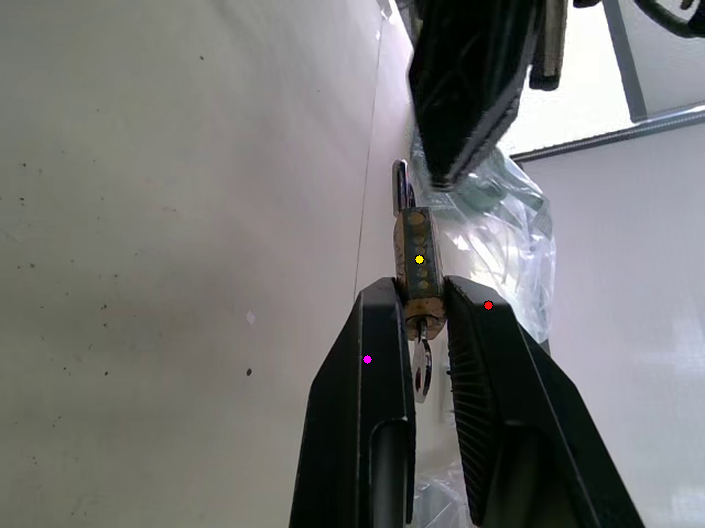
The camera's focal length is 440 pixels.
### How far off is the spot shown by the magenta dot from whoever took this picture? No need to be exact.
approx. 7 centimeters

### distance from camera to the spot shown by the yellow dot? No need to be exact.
approx. 10 centimeters

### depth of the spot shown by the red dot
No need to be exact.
approx. 8 centimeters

